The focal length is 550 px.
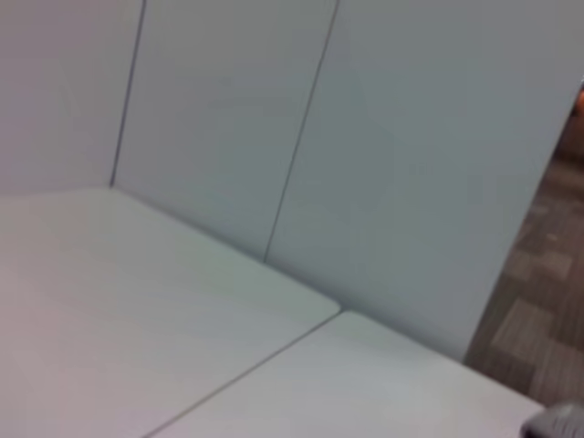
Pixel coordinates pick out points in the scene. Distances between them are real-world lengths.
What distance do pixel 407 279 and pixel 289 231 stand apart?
0.227m

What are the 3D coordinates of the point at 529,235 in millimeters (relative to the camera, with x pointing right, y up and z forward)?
(2125, -124, 4887)

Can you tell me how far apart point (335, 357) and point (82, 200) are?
60.0 centimetres

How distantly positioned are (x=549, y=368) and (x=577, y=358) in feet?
0.966

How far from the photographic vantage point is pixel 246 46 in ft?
3.240

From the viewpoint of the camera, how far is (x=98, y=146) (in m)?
1.118

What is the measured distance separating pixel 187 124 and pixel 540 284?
3304mm

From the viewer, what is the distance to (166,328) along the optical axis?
2.403 feet

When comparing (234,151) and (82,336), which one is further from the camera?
(234,151)

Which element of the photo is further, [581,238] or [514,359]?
[581,238]

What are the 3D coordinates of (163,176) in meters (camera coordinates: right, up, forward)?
(-0.247, 0.091, 1.126)

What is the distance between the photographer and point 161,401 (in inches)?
23.45

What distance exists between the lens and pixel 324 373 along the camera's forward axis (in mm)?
734

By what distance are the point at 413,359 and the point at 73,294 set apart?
1.625 ft

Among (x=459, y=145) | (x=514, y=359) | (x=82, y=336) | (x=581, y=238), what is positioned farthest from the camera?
(x=581, y=238)

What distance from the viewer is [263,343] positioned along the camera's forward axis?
76.1cm

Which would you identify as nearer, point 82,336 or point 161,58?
point 82,336

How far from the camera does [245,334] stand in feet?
2.533

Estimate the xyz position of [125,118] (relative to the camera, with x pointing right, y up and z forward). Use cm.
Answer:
(-32.8, 21.2, 114.3)

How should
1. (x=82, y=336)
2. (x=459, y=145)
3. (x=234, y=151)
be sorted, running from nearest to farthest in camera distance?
1. (x=82, y=336)
2. (x=459, y=145)
3. (x=234, y=151)

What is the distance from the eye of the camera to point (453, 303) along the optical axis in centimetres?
89.4

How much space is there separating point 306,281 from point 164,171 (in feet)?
1.208

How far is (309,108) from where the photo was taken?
0.950 meters
